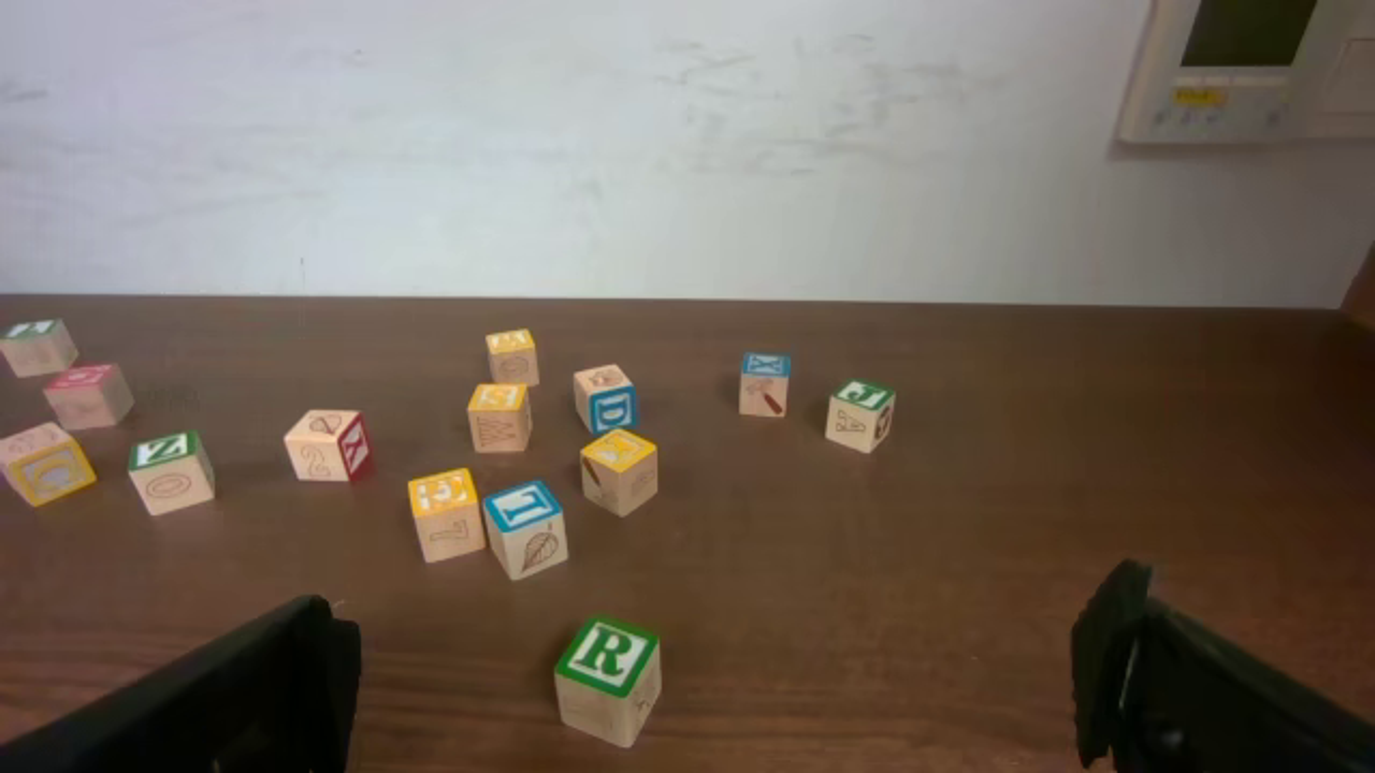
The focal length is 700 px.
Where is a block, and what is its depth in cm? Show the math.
Position in the image: (609, 675)
Opposite edges: (587, 733), (630, 625)
Apparent size = sqrt((630 - 587)**2 + (733 - 625)**2) = 116 px
True size ~ 4.2 cm
Depth = focal length * true size / apparent size = 700 * 4.2 / 116 = 25.3 cm
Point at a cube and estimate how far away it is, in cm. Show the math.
Position in the image: (617, 460)
Opposite edges: (618, 430), (618, 514)
Apparent size = 514 - 430 = 84 px
True size ~ 4.5 cm
Depth = focal length * true size / apparent size = 700 * 4.5 / 84 = 37.5 cm
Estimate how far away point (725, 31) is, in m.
0.518
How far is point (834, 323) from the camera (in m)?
0.585
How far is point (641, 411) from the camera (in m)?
0.464
